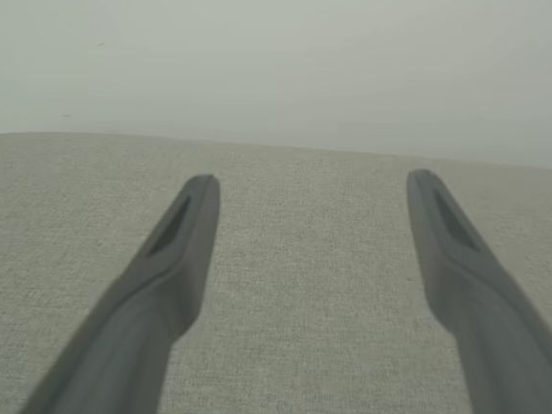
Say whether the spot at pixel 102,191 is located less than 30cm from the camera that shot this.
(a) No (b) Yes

(a) No

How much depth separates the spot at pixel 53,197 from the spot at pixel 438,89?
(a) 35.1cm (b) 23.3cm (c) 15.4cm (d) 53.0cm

(b) 23.3cm

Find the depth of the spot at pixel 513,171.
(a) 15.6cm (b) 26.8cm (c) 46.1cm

(c) 46.1cm

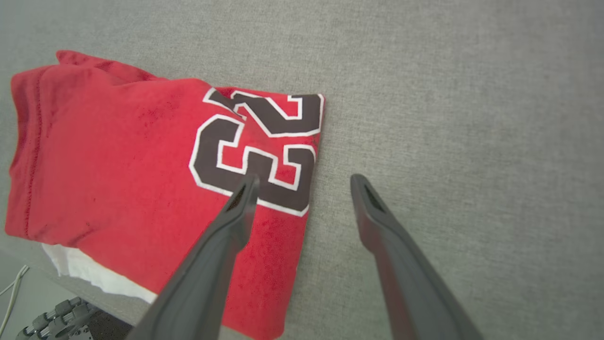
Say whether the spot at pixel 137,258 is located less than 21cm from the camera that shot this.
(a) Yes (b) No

(a) Yes

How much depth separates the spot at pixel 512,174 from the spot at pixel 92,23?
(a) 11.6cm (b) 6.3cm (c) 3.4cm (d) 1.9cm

(a) 11.6cm

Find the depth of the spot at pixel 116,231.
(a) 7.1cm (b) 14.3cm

(b) 14.3cm

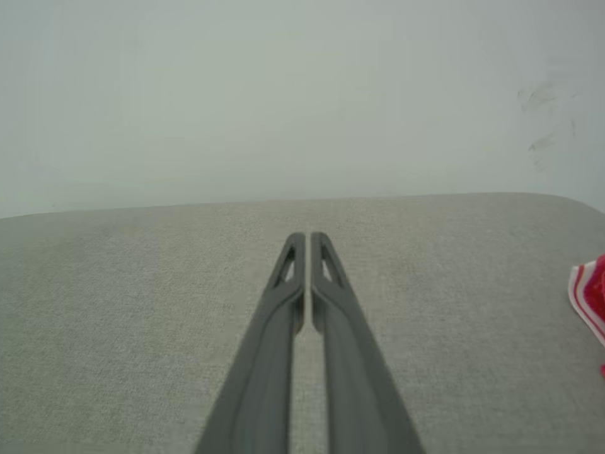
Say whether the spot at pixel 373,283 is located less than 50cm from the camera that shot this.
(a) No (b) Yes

(b) Yes

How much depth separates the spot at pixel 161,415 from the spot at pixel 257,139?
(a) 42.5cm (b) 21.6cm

(a) 42.5cm

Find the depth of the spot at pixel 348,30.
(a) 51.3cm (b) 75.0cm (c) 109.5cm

(a) 51.3cm

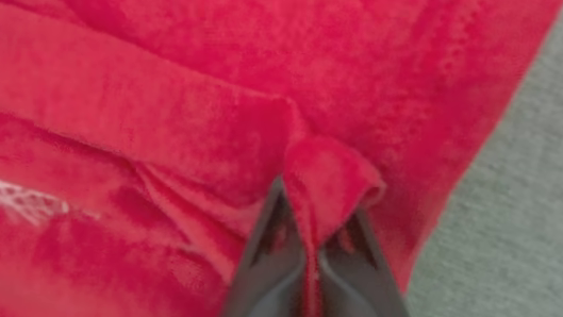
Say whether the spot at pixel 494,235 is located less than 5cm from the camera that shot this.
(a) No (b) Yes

(a) No

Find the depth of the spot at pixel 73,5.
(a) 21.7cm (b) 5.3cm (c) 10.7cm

(c) 10.7cm

